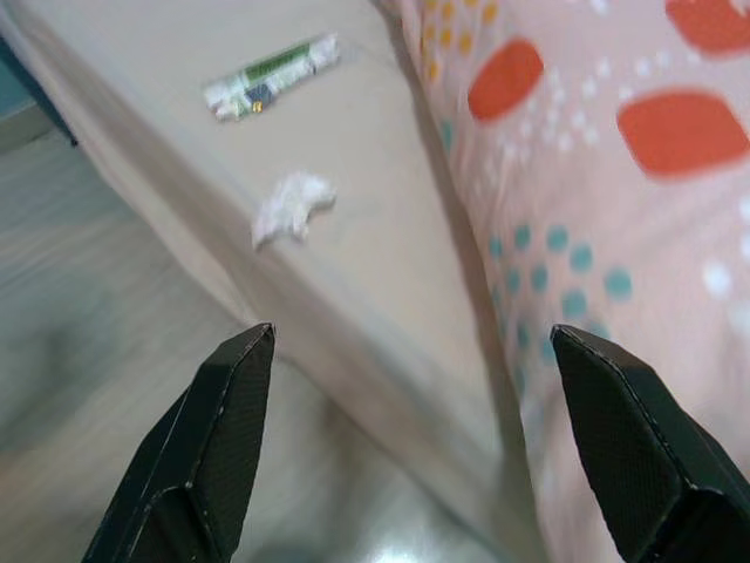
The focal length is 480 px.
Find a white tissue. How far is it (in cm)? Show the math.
Location: (300, 194)
Edges: (265, 242), (319, 177)
Span in the image = sqrt((319 - 265)^2 + (242 - 177)^2) = 85 px
Real span ≈ 7.2 cm
Depth = focal length * real span / span in the image = 480 * 7.2 / 85 = 40.7 cm
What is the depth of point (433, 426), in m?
0.351
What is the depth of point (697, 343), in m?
0.207
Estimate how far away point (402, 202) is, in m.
0.424
